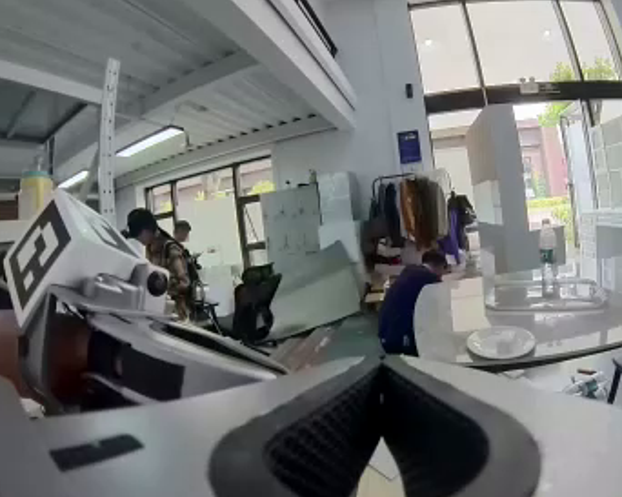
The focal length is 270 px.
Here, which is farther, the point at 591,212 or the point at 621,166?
the point at 591,212

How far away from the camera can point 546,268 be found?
0.774 metres

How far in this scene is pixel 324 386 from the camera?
83mm

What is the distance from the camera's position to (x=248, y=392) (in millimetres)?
78

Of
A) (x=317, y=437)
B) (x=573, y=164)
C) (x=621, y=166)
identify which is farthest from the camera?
(x=573, y=164)

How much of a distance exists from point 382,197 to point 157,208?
190.34 inches

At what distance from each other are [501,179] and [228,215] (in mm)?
4372

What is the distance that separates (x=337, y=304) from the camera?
10.738 feet

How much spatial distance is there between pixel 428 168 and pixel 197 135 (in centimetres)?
363.0

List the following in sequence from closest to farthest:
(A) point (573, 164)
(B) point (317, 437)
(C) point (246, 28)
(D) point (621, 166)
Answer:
(B) point (317, 437) → (C) point (246, 28) → (D) point (621, 166) → (A) point (573, 164)

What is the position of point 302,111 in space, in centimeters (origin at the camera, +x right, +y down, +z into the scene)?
(-18.3, -197.6, 377.9)

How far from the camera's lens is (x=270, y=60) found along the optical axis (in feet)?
6.280

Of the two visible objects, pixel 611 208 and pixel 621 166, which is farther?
pixel 611 208

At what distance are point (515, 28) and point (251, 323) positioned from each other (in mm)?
5521

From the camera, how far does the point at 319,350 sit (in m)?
2.492

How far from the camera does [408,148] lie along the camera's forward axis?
3460 millimetres

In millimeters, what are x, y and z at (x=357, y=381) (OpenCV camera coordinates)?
(14, 45, 89)

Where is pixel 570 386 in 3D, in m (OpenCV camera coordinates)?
(1.271, 0.775, 0.952)

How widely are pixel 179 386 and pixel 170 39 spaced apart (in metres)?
2.755

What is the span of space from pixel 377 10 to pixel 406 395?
5.087 m

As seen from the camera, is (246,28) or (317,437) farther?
(246,28)

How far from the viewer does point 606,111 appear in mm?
2287

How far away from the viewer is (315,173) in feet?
12.140
